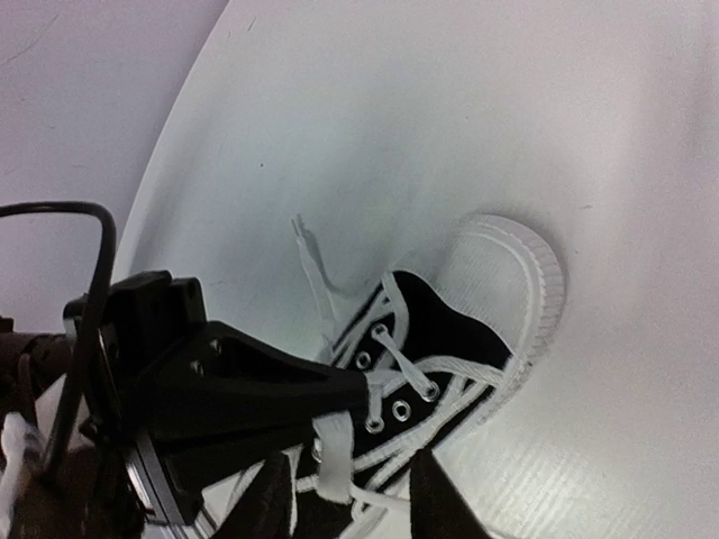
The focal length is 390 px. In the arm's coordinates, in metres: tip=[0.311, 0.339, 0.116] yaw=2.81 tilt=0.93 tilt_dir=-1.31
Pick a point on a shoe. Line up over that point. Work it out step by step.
Shoe: pixel (455, 326)
Spot straight below the gripper: (469, 424)
Gap right in the image: about -0.002 m
Gap up in the image: about 0.044 m
Image right, in the arm's axes = (cos(yaw), sin(yaw)) = (cos(2.81), sin(2.81)) = (-0.946, 0.326)
Image up, in the arm's axes = (-sin(yaw), cos(yaw)) = (-0.326, -0.946)
Move = gap right * image right + gap up * image up = -0.002 * (-0.946, 0.326) + 0.044 * (-0.326, -0.946) = (-0.012, -0.042) m
Target = tip + move = (0.311, 0.339) + (-0.012, -0.042) = (0.299, 0.297) m
Length of the move = sqrt((-0.012)^2 + (-0.042)^2) = 0.044 m
Lined up to begin with (within 0.02 m)? 0.044 >= 0.02, so no
